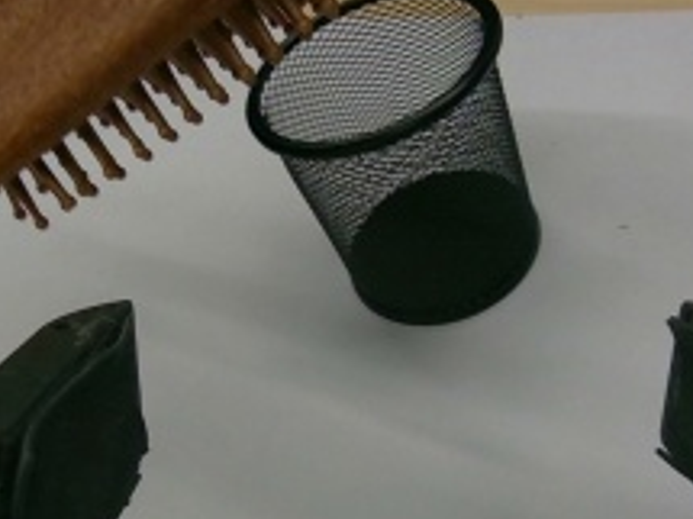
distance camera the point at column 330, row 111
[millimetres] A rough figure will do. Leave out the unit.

276

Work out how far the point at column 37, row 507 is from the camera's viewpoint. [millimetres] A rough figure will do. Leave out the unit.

65

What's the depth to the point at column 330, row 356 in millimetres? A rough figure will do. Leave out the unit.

289

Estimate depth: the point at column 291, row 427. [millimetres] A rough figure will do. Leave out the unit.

272

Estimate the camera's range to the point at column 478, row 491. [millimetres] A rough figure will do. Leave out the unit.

228

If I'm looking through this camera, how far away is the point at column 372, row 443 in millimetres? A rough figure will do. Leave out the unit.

255

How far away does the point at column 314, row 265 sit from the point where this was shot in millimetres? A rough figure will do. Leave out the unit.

327

